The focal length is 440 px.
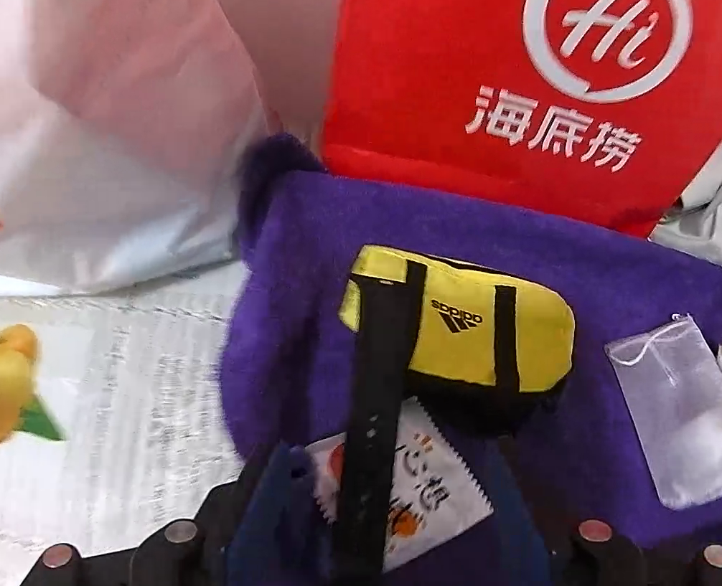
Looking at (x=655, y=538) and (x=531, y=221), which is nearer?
(x=655, y=538)

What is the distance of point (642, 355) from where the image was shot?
0.220 metres

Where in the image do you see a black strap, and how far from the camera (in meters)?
(370, 431), 0.161 meters

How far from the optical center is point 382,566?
0.144 m

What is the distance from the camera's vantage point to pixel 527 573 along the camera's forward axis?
7.0 centimetres

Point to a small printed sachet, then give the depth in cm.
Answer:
(431, 495), 16.6 cm

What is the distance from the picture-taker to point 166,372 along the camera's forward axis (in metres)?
0.188

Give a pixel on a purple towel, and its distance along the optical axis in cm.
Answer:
(611, 280), 25.4 cm

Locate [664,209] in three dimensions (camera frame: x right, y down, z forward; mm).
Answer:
(197, -60, 236)

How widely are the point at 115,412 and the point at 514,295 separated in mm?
199

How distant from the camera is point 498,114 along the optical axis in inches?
7.60

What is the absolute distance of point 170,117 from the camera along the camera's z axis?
146 millimetres

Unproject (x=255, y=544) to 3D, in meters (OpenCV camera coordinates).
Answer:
(-0.023, 0.053, 0.081)

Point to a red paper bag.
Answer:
(546, 51)

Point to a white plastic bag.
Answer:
(36, 72)

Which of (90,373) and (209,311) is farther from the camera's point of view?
(209,311)

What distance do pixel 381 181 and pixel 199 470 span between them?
0.168 m

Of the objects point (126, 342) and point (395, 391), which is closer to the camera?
point (395, 391)

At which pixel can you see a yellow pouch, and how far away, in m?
(467, 338), 0.194 m

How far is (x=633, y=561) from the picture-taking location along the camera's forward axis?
0.057 metres

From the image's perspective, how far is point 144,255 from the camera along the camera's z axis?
0.183 metres

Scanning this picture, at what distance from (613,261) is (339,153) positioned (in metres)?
0.182

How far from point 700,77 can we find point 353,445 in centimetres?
24.5
